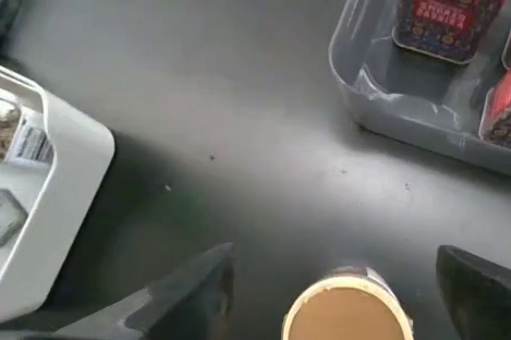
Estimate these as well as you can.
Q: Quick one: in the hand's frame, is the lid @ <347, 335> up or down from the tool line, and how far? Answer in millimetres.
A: down by 52
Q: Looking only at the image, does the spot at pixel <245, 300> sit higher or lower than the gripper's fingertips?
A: lower
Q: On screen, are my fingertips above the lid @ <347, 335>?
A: yes
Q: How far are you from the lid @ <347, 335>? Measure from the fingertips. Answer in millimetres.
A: 58
